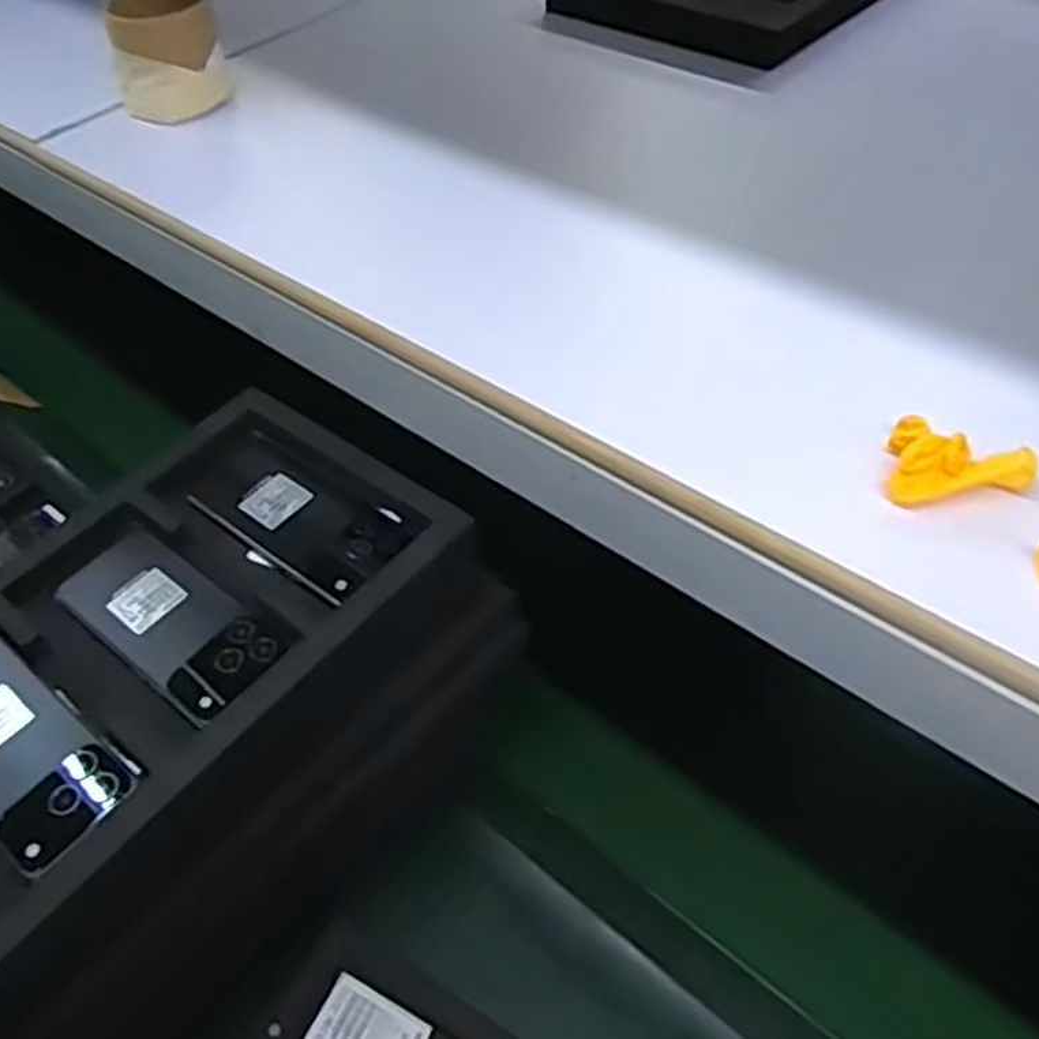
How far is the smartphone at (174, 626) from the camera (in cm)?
58.7
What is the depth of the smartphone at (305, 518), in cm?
63.9
